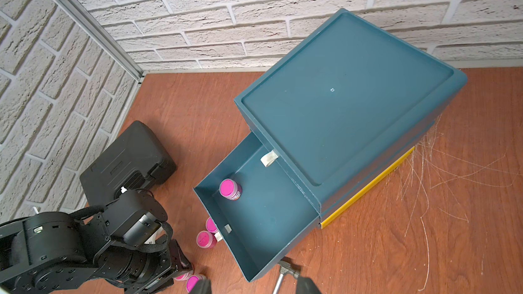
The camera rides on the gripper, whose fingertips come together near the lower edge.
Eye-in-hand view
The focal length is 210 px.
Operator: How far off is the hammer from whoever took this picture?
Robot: 39.9 cm
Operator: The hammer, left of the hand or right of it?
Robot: Right
